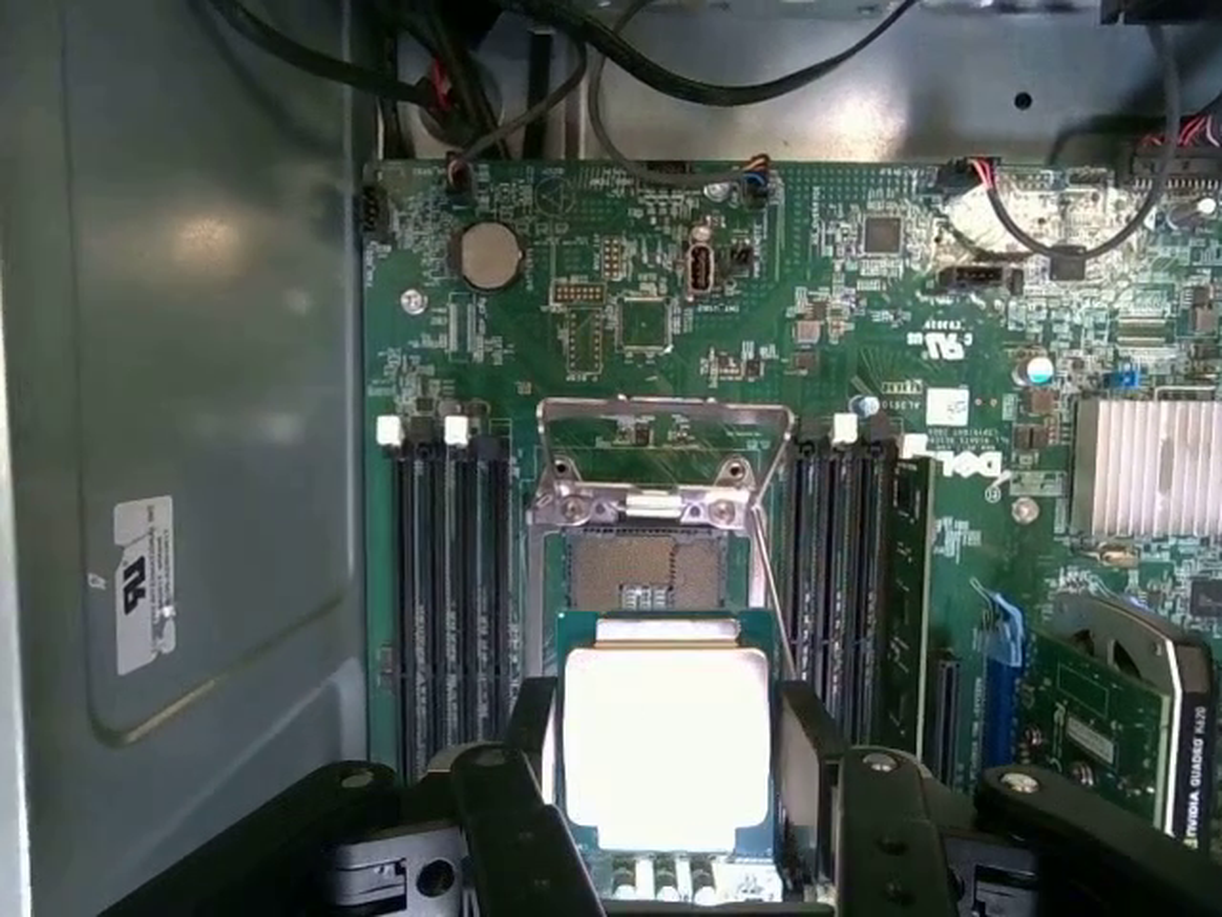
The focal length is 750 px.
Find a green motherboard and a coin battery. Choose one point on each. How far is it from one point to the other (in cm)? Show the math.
Green motherboard: at (631, 285), depth ≈ 23.8 cm
Coin battery: at (491, 251), depth ≈ 23.3 cm
Offset across the image ≈ 4.4 cm
Depth offset = 23.8 − 23.3 = 0.5 cm
Total distance = √(offset across the image² + depth offset²) = √(4.4² + 0.5²) = 4.4 cm
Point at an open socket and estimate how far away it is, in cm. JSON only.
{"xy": [642, 574], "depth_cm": 23.8}
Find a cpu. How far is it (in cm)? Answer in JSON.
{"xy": [665, 734], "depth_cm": 14.1}
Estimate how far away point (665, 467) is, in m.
0.24
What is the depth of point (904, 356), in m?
0.24
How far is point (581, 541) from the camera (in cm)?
23.9
